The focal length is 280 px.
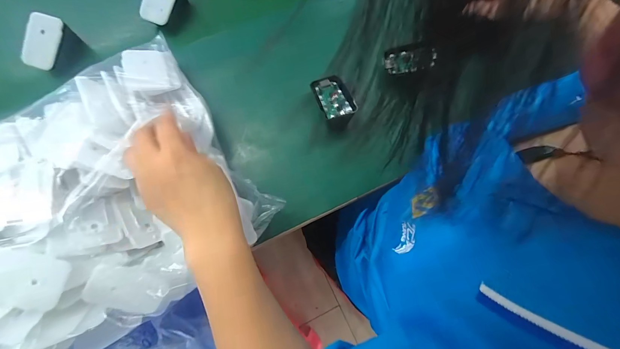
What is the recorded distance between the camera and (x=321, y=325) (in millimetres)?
963

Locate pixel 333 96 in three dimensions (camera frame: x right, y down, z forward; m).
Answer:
(0.031, -0.101, 0.355)

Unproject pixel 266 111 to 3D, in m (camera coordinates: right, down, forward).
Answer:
(-0.061, -0.089, 0.390)

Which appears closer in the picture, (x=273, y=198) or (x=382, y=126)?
(x=273, y=198)

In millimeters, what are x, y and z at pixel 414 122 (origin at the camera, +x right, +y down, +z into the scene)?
(137, -69, 361)

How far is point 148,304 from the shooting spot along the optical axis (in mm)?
282

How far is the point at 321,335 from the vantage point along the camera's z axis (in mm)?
941

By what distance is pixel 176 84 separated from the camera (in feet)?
1.071

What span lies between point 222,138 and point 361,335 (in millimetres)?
865

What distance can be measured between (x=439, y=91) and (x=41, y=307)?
18.69 inches

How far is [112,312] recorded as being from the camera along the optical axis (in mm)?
271

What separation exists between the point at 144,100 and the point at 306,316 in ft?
3.003

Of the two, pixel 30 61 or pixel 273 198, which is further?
pixel 30 61

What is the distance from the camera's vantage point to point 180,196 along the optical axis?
22.2 centimetres

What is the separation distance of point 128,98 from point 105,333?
240 mm

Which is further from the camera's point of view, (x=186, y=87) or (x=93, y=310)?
(x=186, y=87)

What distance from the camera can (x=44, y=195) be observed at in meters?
0.260

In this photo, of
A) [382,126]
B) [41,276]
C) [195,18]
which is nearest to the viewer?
[41,276]

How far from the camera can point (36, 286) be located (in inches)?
9.67

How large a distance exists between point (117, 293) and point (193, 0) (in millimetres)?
415

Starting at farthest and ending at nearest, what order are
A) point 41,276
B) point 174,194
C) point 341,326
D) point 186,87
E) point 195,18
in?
point 341,326 > point 195,18 > point 186,87 > point 41,276 > point 174,194

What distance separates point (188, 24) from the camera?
1.351 ft

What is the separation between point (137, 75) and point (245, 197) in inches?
7.28
